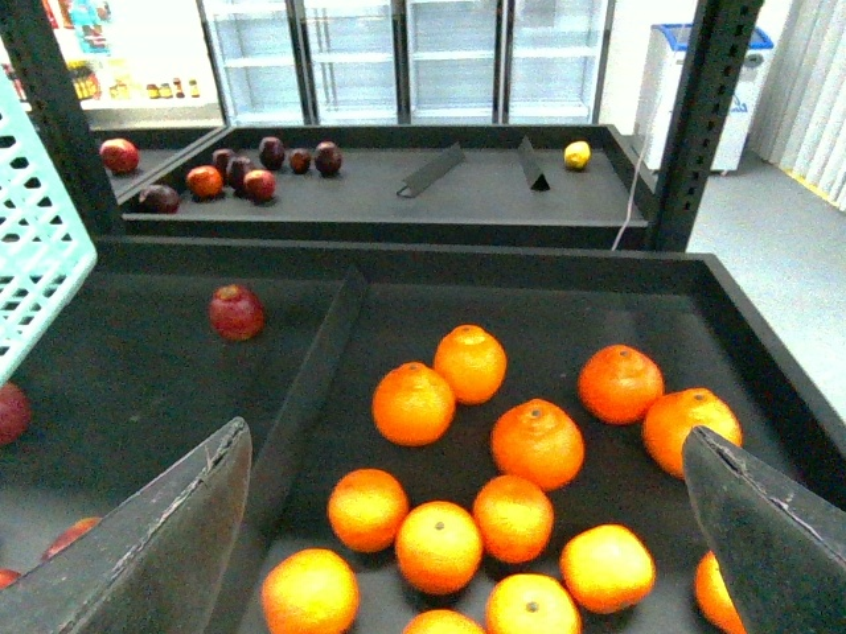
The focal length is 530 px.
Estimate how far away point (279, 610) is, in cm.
41.9
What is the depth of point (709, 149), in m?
0.830
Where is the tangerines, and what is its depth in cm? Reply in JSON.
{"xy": [536, 443], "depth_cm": 54.0}
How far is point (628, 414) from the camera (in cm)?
61.2
